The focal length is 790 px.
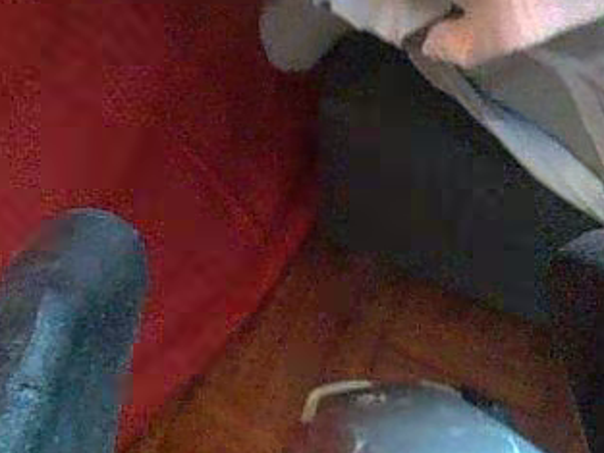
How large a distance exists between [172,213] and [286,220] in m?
0.125

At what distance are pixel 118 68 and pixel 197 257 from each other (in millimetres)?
157

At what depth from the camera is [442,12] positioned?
0.298 meters

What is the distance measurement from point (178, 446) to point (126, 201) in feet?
0.733

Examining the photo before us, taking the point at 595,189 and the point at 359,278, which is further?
the point at 359,278

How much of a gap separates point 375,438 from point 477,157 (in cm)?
24.4

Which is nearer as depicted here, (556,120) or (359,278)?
(556,120)

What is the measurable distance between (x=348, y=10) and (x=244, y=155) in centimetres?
22.6

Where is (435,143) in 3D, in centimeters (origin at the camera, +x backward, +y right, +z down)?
(-42.8, 7.2, -4.5)

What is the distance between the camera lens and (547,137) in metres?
0.385

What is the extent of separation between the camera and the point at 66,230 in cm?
8.9

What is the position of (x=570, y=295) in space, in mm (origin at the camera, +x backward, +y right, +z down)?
(-99, 34, 9)

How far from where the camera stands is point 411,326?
1.999 ft

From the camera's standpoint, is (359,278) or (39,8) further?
(359,278)

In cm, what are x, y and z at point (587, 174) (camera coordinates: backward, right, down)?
(-38.5, 14.0, -2.6)

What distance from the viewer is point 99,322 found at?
7.7 centimetres

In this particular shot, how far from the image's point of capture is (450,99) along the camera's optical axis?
16.66 inches

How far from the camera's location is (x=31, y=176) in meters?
0.373

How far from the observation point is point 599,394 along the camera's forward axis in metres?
0.092

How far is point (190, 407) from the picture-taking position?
59.2cm
